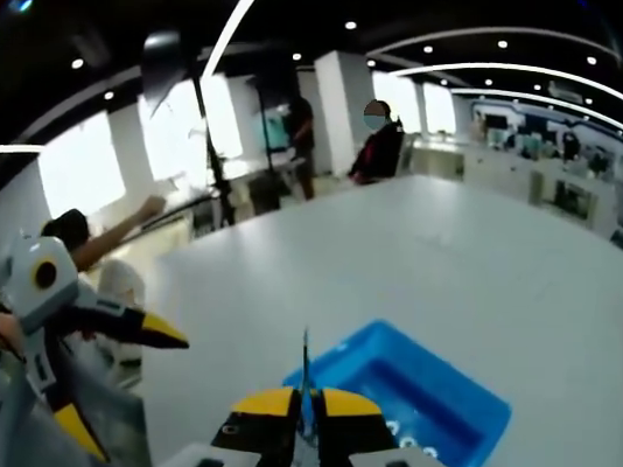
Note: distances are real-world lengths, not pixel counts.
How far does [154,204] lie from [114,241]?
16.5 centimetres

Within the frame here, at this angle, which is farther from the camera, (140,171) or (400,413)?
(140,171)

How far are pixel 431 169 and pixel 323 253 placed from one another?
3.041m

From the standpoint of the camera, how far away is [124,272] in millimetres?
806

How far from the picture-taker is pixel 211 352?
0.933ft

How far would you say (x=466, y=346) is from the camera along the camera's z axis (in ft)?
0.769

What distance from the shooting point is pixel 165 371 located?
25.0cm

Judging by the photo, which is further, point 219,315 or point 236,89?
point 236,89

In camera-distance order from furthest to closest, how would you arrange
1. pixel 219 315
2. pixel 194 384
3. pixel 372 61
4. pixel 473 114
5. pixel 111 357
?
1. pixel 473 114
2. pixel 372 61
3. pixel 111 357
4. pixel 219 315
5. pixel 194 384

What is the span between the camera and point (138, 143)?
9.756ft

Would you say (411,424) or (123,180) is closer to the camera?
(411,424)

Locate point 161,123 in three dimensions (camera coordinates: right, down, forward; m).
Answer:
(-2.276, -1.807, 3.062)

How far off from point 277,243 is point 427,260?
332 millimetres

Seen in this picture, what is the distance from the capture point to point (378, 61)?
3.634 metres

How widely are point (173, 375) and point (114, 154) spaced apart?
411.9 cm

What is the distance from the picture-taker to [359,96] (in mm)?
3416

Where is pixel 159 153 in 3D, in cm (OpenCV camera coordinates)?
(-233.6, -133.3, 319.8)

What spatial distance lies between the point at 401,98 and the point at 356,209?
473.5cm

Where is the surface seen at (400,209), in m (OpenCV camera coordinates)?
(0.254, -0.073, 0.674)

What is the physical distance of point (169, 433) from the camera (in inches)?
6.55

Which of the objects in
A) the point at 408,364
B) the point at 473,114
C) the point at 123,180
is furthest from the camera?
the point at 473,114

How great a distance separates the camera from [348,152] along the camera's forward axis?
12.055 ft

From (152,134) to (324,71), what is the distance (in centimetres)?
283.2
